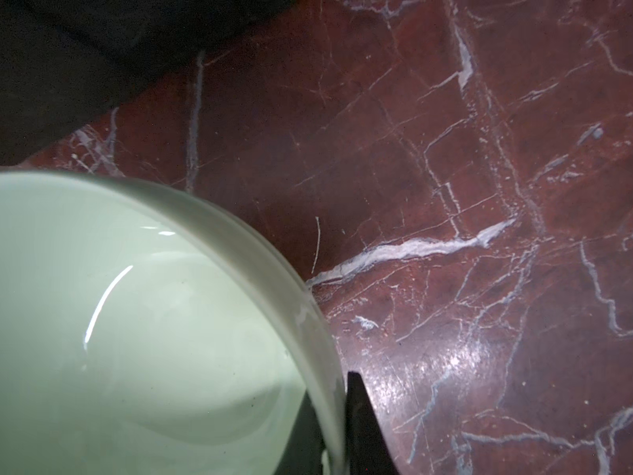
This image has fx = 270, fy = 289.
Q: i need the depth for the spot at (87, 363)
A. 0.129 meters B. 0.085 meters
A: A
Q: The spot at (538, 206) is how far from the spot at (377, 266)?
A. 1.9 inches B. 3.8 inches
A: B
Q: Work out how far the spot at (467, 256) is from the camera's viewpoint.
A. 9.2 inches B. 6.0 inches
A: B
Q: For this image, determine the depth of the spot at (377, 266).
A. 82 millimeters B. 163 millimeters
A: B
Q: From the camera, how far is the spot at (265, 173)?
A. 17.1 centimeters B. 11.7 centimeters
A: A
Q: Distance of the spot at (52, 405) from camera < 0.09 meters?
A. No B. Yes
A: A
